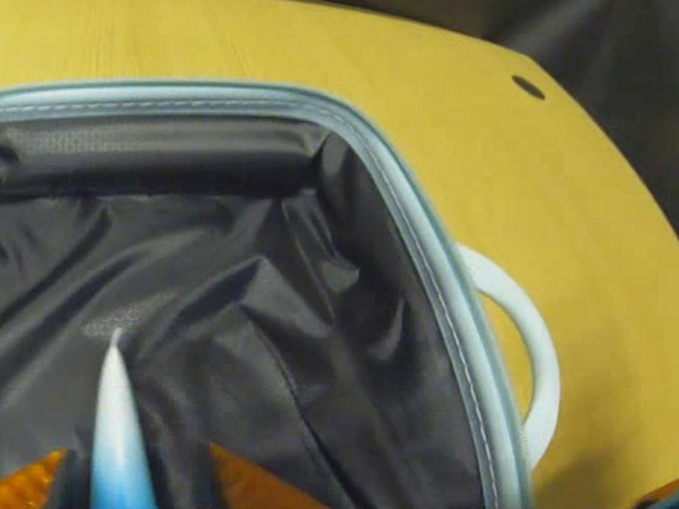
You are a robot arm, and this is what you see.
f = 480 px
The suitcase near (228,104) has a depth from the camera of 21.7 centimetres.
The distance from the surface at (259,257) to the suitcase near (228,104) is 9.0 centimetres.
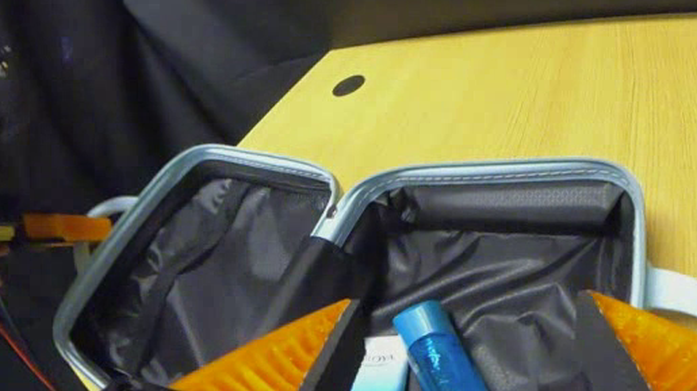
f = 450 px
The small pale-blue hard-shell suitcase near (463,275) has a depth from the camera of 32.5 centimetres.
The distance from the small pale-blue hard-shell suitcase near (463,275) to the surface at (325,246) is 10.9 centimetres.
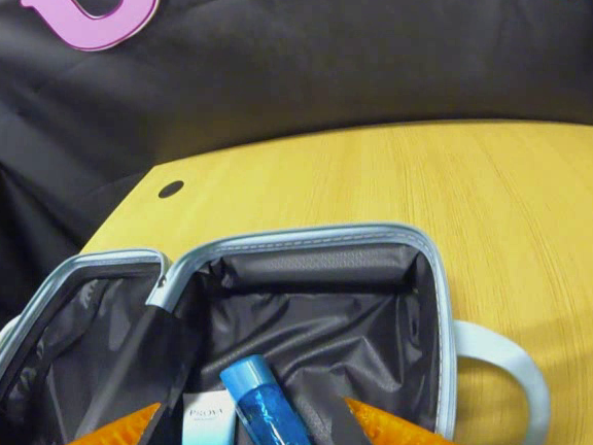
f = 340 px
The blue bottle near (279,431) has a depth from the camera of 18.3 centimetres.
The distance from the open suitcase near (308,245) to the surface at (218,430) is 18.2 centimetres.
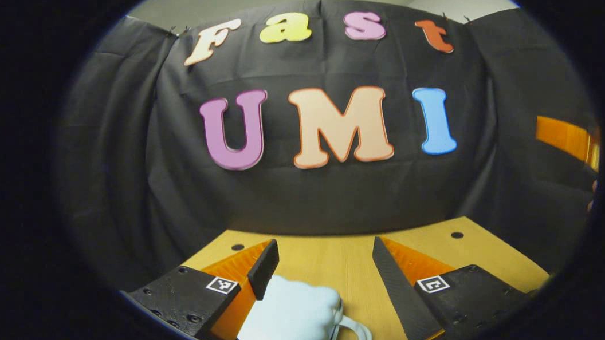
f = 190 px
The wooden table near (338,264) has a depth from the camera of 48.9 centimetres.
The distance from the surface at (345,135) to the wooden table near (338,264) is 46.7 centimetres.
